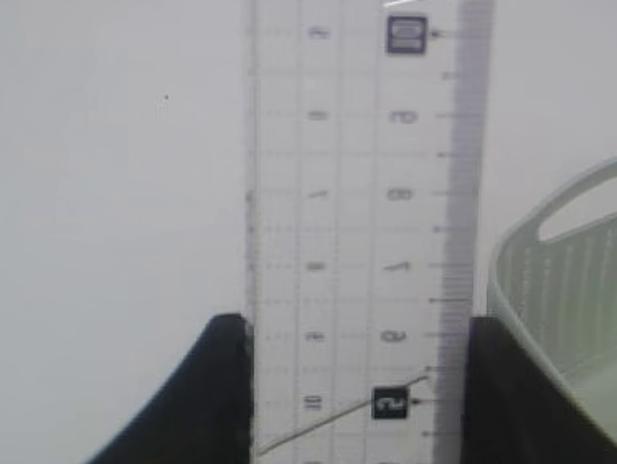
* **camera-to-ruler at (363, 124) distance:** 3.9 inches
* **farther item, the surface at (393, 382) vs the surface at (568, 377):** The surface at (568, 377)
* **the surface at (494, 284) → the ruler at (363, 124) length:** 6.4 inches
* **depth at the surface at (494, 284):** 9.9 inches
* **real distance the surface at (568, 377) to the surface at (499, 425):** 10.2 inches
